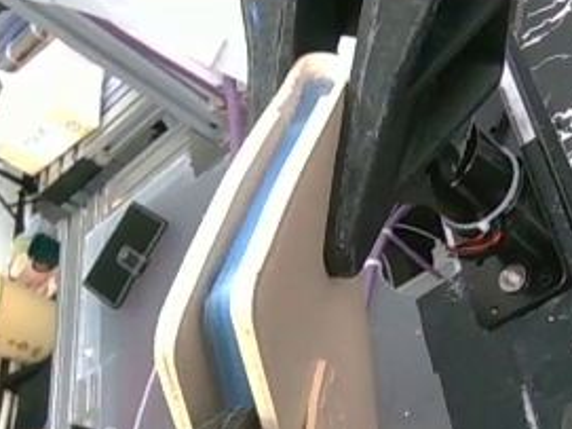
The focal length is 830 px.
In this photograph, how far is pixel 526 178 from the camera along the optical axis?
21.92 inches

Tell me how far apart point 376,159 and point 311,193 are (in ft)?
0.069

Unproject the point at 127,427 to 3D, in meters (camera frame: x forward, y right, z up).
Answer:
(0.778, -0.145, -0.197)

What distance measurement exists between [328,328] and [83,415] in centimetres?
73.0

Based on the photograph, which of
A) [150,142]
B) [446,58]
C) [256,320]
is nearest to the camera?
[256,320]

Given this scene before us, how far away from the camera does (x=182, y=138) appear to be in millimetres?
955

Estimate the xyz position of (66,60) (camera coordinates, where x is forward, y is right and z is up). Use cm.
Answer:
(105.1, -25.3, 17.8)

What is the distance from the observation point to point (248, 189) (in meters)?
0.151

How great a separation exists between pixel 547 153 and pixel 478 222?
72 millimetres

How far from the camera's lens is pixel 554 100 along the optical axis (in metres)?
0.581

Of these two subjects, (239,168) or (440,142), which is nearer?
(239,168)

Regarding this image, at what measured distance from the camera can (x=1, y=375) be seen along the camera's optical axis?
2730 mm

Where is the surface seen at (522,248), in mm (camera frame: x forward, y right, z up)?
(534, 156, -21)

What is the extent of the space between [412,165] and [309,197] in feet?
0.143

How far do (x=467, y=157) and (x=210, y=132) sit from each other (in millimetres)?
414

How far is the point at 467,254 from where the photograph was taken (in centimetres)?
56.4

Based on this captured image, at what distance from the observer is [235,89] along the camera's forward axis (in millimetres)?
868

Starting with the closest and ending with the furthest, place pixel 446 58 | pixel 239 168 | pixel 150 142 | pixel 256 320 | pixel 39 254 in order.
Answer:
1. pixel 256 320
2. pixel 239 168
3. pixel 446 58
4. pixel 150 142
5. pixel 39 254

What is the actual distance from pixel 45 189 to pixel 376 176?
38.10 inches

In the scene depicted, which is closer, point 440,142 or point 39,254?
point 440,142

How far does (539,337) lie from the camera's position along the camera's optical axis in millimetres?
501

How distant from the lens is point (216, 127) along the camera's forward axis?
0.887 metres
